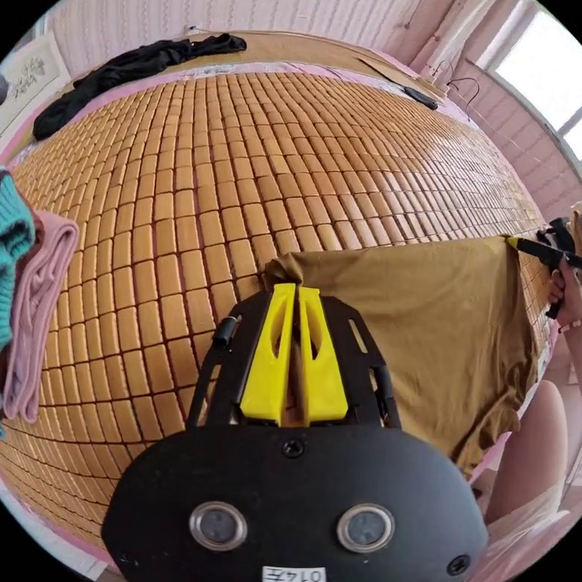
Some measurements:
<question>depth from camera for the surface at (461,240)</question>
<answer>Around 23.8 cm.</answer>
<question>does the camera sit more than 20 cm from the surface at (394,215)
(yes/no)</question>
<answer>Yes.</answer>
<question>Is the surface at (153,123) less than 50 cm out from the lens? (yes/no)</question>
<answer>Yes.</answer>
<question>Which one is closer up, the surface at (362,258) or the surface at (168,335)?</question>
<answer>The surface at (168,335), I think.</answer>
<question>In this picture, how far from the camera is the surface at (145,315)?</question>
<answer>It's about 15.5 cm away.</answer>
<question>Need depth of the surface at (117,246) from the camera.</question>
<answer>16.4 cm or so.</answer>
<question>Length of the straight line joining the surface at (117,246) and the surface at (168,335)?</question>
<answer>I get 10.9 cm.</answer>
